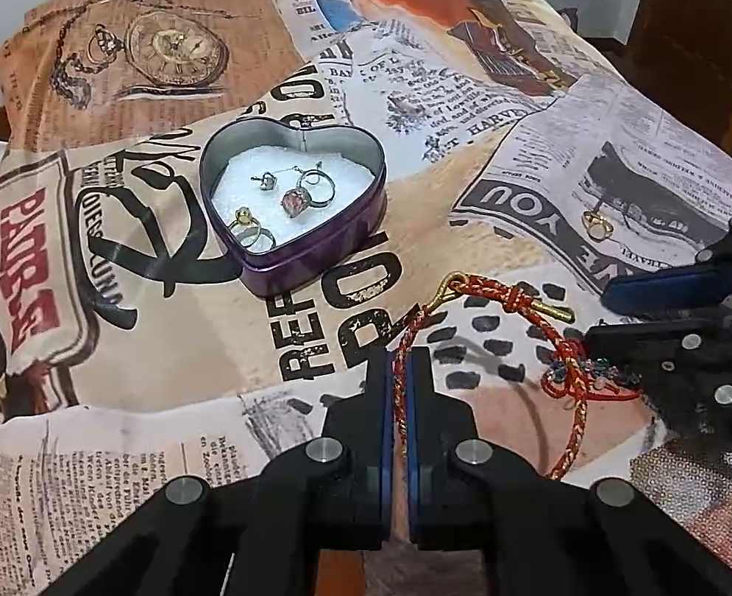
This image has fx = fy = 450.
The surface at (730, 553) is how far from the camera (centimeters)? about 9.0cm
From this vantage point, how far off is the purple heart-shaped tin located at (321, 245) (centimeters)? about 21.6cm
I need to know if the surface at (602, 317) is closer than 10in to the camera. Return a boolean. true
